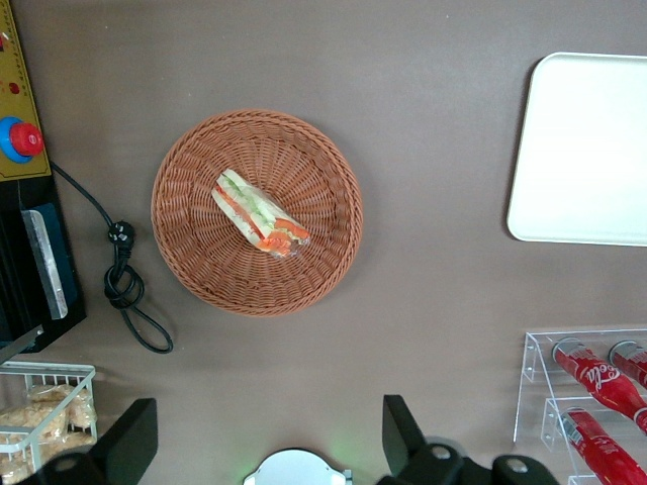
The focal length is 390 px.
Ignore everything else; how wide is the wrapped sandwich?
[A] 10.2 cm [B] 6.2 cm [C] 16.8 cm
B
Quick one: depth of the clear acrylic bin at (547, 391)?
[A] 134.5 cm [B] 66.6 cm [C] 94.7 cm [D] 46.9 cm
B
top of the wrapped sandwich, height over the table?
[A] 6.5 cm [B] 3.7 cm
A
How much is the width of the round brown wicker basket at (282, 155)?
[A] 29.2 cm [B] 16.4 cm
A
